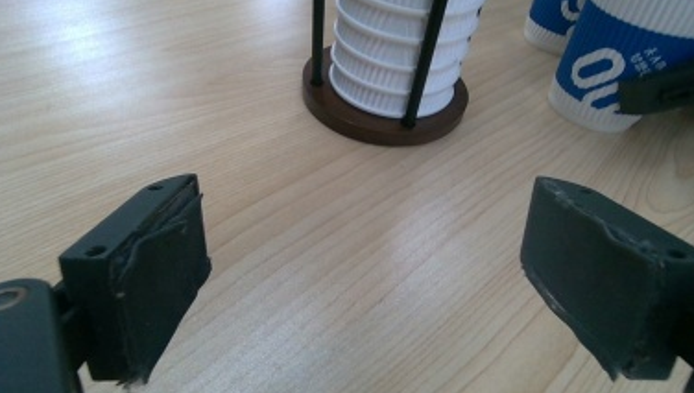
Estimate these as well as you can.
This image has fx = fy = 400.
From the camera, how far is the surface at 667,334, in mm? 66
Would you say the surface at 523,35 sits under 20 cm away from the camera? No
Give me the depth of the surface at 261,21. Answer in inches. 12.6
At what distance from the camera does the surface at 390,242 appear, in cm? 18.5
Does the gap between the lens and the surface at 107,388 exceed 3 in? Yes
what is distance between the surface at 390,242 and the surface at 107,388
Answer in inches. 4.8
